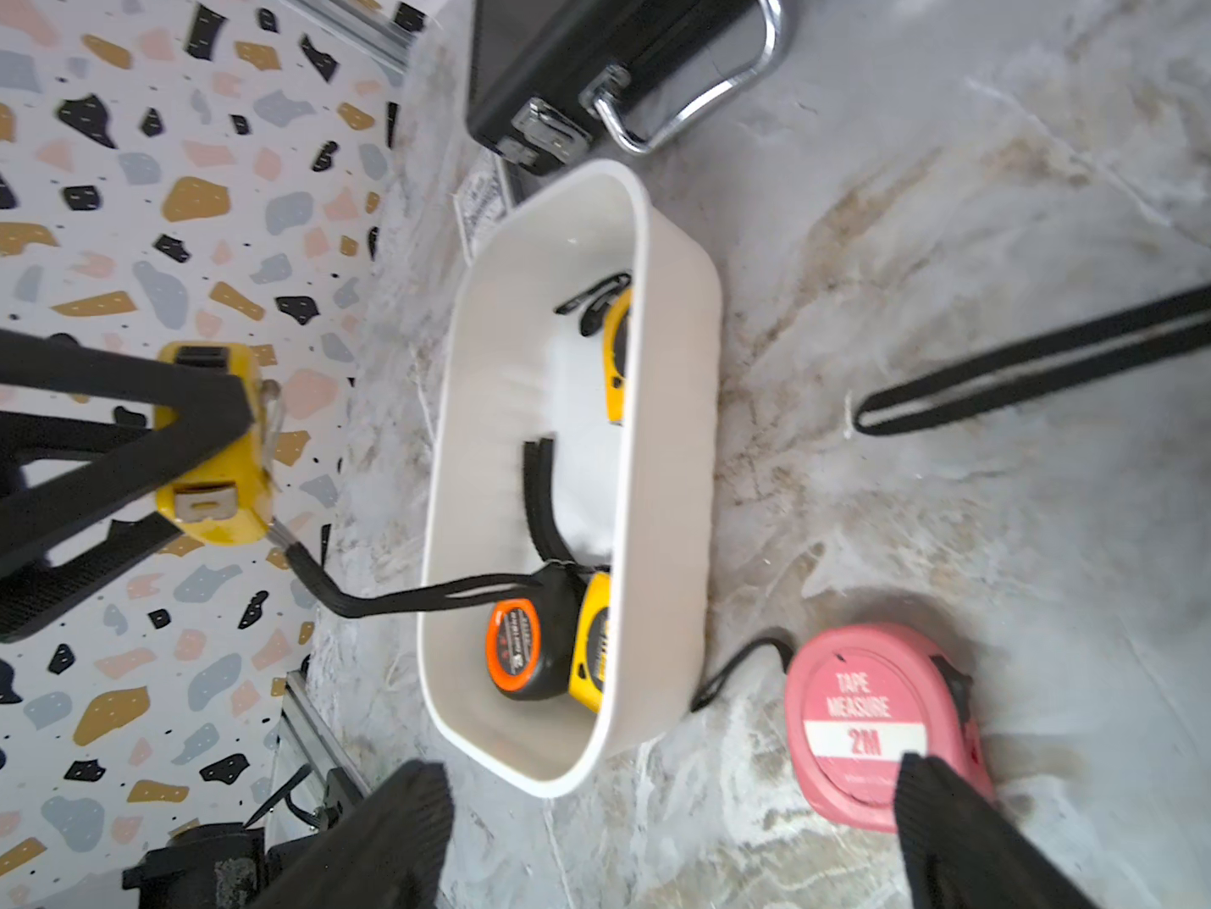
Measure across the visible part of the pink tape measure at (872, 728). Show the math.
Physical span ≈ 5.9 cm
Edge pixels: (789, 747), (970, 707)
Apparent span = sqrt((970 - 789)^2 + (747 - 707)^2) = 185 px
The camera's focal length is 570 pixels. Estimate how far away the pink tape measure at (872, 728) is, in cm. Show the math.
Depth = focal length * physical span / apparent span = 570 * 5.9 / 185 = 18.2 cm
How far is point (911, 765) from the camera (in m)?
0.099
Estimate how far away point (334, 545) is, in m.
0.629
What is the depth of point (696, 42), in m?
0.297
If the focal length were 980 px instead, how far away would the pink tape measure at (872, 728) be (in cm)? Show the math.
Depth = focal length * physical span / apparent span = 980 * 5.9 / 185 = 31.3 cm
